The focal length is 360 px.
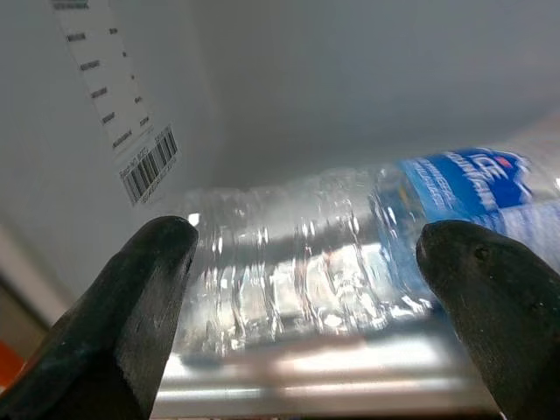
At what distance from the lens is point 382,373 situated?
0.131 meters

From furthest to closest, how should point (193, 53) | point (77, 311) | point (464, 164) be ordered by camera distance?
point (193, 53) → point (464, 164) → point (77, 311)

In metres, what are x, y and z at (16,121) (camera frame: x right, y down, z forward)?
(-0.079, -0.025, 0.106)

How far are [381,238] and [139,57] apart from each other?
14.8 centimetres

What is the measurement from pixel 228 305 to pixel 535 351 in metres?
0.102

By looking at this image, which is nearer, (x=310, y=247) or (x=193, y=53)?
(x=310, y=247)

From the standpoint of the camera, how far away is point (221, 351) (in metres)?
0.137

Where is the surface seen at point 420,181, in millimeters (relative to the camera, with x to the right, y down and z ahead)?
(49, -9, 124)

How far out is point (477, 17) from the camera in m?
0.230

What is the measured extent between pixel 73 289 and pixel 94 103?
74 mm

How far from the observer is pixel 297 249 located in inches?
5.67

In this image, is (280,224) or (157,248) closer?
(157,248)

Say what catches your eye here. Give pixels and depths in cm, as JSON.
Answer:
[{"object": "bottle", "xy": [333, 255], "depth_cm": 14.0}]

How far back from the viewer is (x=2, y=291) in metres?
0.109

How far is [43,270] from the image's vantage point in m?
0.113

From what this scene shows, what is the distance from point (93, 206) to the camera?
13.6 cm

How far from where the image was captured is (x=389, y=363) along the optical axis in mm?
131

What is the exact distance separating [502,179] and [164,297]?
4.28 inches
